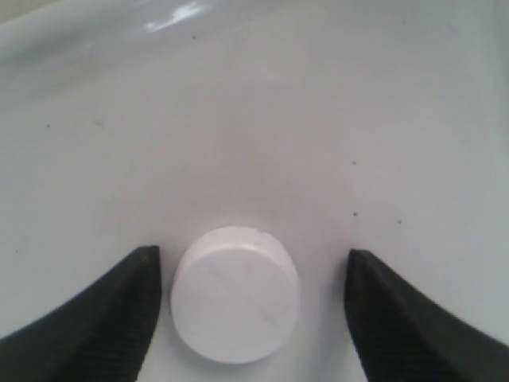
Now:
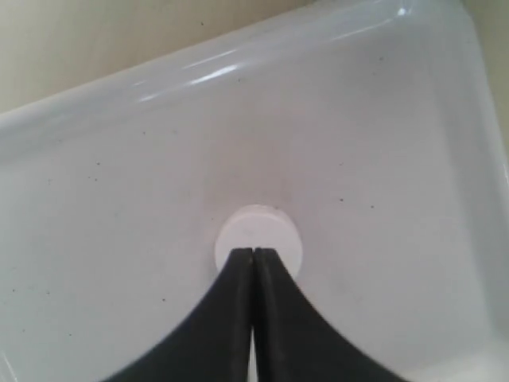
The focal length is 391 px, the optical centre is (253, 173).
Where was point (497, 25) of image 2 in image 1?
out of view
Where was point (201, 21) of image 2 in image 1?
out of view
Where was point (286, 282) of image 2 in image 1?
on the gripper
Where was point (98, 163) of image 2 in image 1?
out of view
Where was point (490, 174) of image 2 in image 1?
out of view
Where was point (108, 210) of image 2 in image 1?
out of view
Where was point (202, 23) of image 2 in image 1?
out of view
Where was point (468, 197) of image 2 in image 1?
out of view
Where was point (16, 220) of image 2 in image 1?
out of view
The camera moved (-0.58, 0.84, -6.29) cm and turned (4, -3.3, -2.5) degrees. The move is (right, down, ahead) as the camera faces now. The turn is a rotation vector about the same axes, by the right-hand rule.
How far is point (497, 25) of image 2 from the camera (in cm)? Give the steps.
In image 1: out of view, so can't triangulate
Estimated depth ≈ 14.9 cm
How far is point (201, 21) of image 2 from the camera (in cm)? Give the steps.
In image 1: out of view, so can't triangulate
Estimated depth ≈ 15.4 cm
